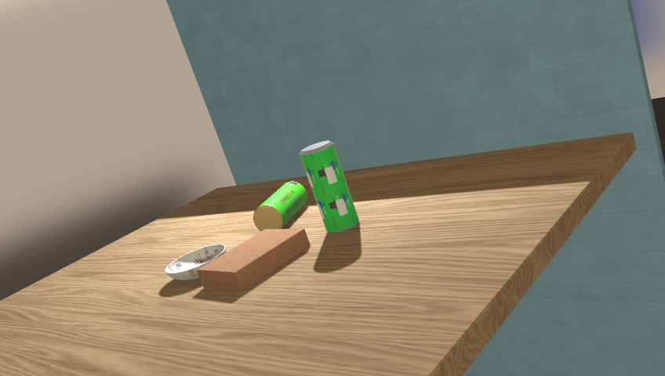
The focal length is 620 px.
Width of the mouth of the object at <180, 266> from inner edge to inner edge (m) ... 0.095 meters
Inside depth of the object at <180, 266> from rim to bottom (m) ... 0.022 meters
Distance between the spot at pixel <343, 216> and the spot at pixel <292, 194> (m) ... 0.193 meters
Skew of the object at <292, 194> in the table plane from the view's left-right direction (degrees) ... 72°
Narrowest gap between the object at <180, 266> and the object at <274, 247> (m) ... 0.016 meters
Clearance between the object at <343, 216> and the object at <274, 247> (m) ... 0.039 meters
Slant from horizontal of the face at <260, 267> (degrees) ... 90°
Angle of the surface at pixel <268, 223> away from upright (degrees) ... 0°
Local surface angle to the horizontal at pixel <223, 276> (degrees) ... 90°
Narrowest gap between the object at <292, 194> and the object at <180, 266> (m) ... 0.076 meters
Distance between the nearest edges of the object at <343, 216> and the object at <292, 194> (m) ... 0.097 meters
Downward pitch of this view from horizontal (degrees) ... 13°
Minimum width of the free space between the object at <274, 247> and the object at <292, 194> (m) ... 0.052 meters
